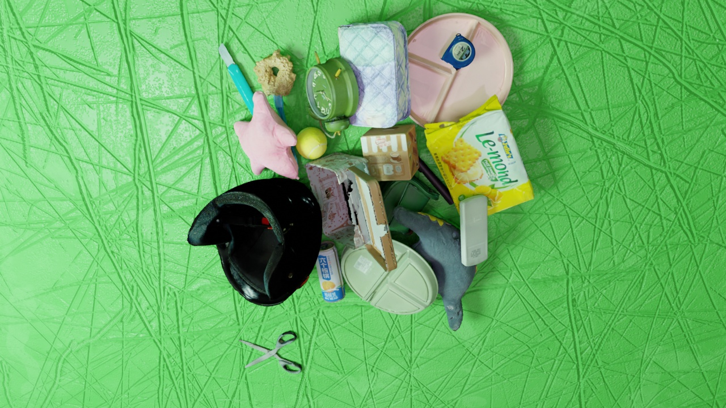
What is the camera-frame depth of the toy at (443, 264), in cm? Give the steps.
Edges: (395, 207), (458, 329)
Actual size across the line of sight: about 29.6 cm
Size in the image = sqrt((458 - 395)^2 + (329 - 207)^2) = 137 px
Focal length: about 520 px
Distance = focal length * actual size / size in the image = 520 * 29.6 / 137 = 112.4 cm
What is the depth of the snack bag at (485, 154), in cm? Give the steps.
Edges: (460, 118), (500, 211)
Actual size across the line of sight: about 20.3 cm
Size in the image = sqrt((500 - 460)^2 + (211 - 118)^2) = 101 px
Distance = focal length * actual size / size in the image = 520 * 20.3 / 101 = 104.5 cm
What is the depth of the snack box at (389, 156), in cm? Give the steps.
Edges: (362, 151), (417, 151)
Actual size across the line of sight: about 11.2 cm
Size in the image = 417 - 362 = 55 px
Distance = focal length * actual size / size in the image = 520 * 11.2 / 55 = 105.9 cm
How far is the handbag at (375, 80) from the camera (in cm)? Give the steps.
Edges: (371, 22), (379, 128)
Actual size across the line of sight: about 20.0 cm
Size in the image = sqrt((379 - 371)^2 + (128 - 22)^2) = 106 px
Distance = focal length * actual size / size in the image = 520 * 20.0 / 106 = 98.1 cm
